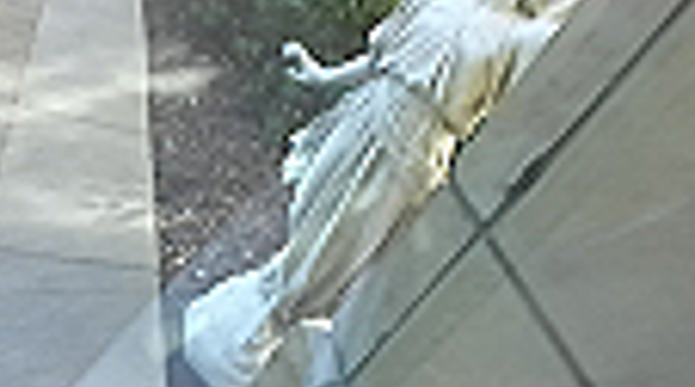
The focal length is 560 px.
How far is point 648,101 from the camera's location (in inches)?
7.44

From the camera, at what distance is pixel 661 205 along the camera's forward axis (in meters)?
0.186

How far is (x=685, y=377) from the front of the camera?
0.583 ft

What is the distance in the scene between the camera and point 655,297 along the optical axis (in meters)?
0.186

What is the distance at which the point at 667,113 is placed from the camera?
0.184 meters

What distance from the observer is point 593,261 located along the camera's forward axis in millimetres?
204

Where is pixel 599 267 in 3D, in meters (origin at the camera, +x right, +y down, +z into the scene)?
(0.088, 0.026, 0.202)

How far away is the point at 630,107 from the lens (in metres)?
0.194

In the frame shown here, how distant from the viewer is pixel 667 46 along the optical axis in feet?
0.607

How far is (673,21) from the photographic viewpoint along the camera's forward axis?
0.604 ft

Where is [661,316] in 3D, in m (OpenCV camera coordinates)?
(0.099, 0.039, 0.185)

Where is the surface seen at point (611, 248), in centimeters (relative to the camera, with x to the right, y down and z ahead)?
(9.0, 1.9, 19.8)
